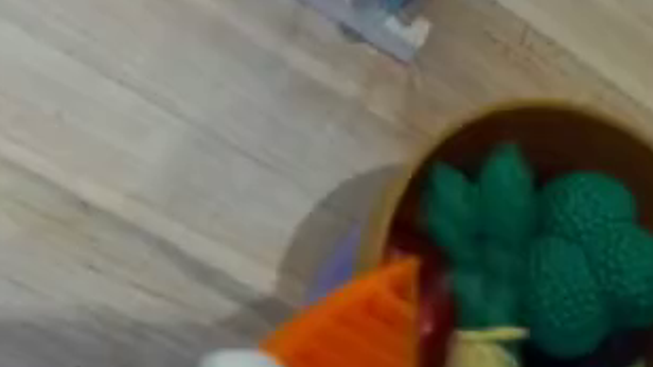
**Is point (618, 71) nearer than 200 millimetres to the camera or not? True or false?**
False

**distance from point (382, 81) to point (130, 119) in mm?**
Roughly 108 millimetres

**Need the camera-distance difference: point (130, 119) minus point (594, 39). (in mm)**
Roughly -97 millimetres

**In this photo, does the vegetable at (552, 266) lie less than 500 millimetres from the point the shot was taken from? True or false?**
True

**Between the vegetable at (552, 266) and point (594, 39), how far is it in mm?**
Roughly 204 millimetres

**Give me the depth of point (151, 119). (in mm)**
Roughly 299 millimetres

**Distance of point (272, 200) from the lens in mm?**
Roughly 304 millimetres

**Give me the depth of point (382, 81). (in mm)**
Roughly 340 millimetres

